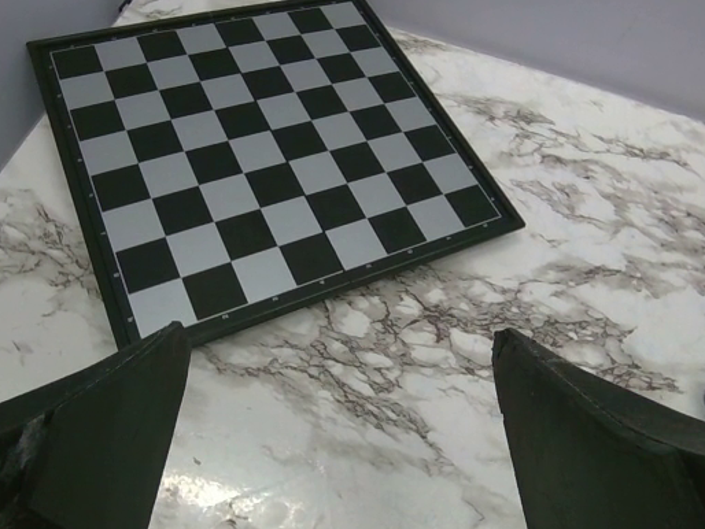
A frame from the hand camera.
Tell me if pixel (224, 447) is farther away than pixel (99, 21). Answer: Nope.
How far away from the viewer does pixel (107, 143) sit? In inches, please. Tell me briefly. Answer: The photo places pixel (107, 143) at a depth of 16.5 inches.
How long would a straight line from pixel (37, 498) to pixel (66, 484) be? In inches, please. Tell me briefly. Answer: As the crow flies, pixel (37, 498) to pixel (66, 484) is 0.3 inches.
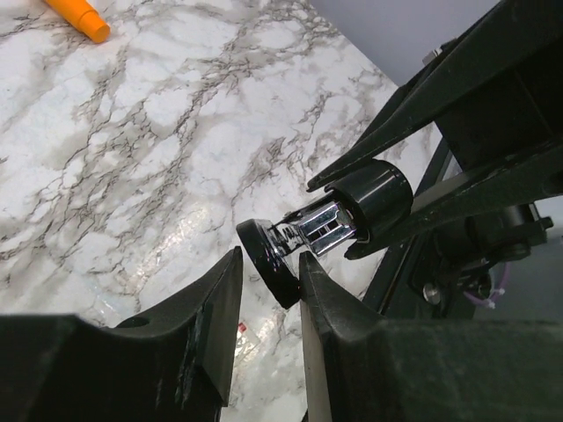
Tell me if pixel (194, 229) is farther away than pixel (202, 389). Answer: Yep.
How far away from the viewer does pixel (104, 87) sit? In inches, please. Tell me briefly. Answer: The photo places pixel (104, 87) at a depth of 15.2 inches.
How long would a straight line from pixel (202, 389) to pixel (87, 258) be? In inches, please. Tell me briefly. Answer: As the crow flies, pixel (202, 389) to pixel (87, 258) is 11.2 inches.
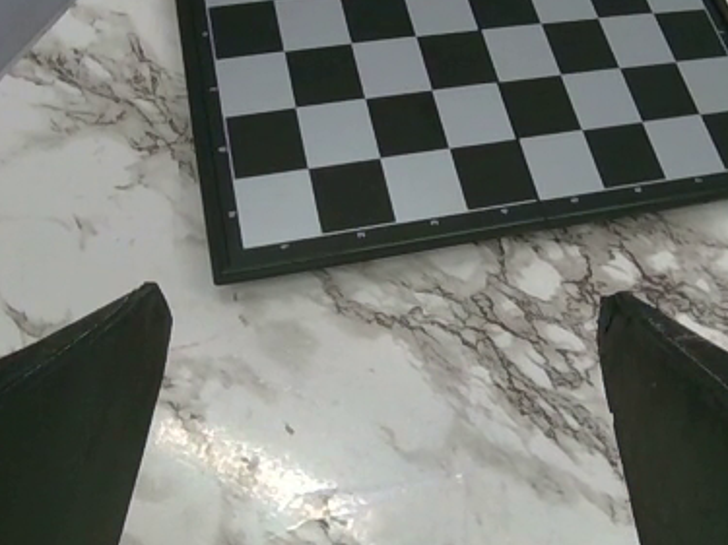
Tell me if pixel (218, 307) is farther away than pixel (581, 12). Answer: Nope.
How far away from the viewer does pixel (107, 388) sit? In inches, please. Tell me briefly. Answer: The photo places pixel (107, 388) at a depth of 4.9 inches.
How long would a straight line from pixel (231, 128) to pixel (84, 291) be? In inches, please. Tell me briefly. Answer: As the crow flies, pixel (231, 128) to pixel (84, 291) is 4.0 inches.
